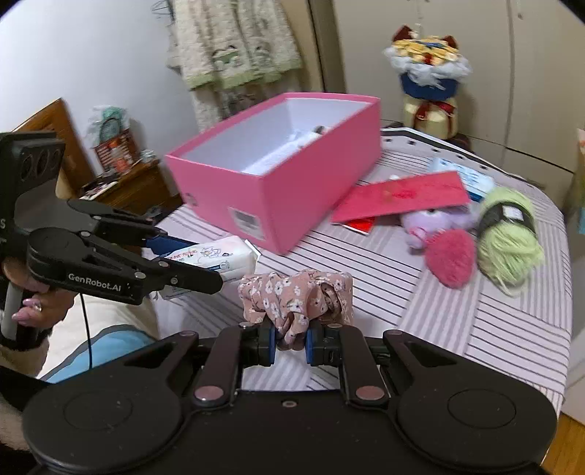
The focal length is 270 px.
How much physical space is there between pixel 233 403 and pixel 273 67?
1.34 m

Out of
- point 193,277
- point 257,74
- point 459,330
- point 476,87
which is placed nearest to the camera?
point 193,277

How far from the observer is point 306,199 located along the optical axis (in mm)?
310

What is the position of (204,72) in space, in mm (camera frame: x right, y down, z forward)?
(-330, -712, 862)

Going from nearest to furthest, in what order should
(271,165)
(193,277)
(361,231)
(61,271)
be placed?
1. (61,271)
2. (193,277)
3. (361,231)
4. (271,165)

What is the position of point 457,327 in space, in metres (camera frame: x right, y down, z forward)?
(0.158, 0.069, 0.212)

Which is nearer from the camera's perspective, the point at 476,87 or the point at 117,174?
the point at 476,87

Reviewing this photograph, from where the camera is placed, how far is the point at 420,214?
283mm

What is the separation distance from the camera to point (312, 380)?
211 mm

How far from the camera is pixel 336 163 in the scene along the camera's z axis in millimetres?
333

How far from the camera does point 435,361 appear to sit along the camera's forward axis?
2.72 inches

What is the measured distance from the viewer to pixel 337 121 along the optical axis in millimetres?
450

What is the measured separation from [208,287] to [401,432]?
6.63 inches

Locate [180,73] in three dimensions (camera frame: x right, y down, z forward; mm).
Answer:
(-660, -1100, 1308)

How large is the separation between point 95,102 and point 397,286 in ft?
5.38

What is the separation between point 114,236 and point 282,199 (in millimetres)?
168

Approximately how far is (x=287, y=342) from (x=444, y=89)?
86.2cm

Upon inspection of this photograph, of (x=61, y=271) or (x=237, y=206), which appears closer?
(x=61, y=271)

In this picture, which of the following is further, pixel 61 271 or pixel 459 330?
pixel 459 330

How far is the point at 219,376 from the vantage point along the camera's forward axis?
0.07 m

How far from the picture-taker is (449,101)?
2.155 feet

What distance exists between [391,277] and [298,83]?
131.3 cm

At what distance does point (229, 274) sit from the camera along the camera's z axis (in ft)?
0.69
